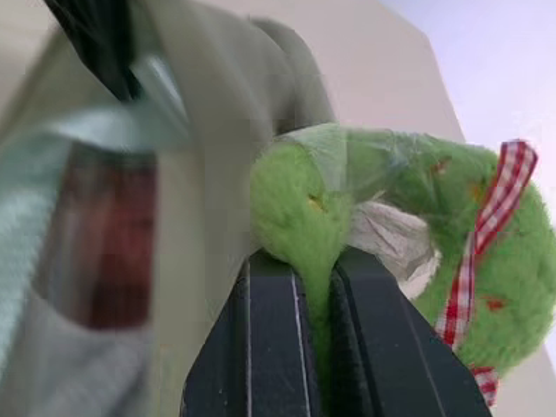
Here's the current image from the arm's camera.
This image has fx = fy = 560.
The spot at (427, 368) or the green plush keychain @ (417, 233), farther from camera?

Measured from the camera, the farther of the spot at (427, 368) and the green plush keychain @ (417, 233) is the green plush keychain @ (417, 233).

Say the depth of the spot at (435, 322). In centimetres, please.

The camera is separated from the spot at (435, 322) by 10.7cm.

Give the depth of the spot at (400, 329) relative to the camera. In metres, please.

The depth of the spot at (400, 329) is 0.068m.

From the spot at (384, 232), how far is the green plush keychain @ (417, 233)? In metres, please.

The Euclidean distance from the spot at (384, 232) to the green plush keychain @ (417, 233) measures 0.008m.

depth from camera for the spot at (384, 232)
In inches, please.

The camera sees the spot at (384, 232) at a depth of 4.2in.

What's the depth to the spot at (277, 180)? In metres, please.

The spot at (277, 180) has a depth from the camera of 0.089m.

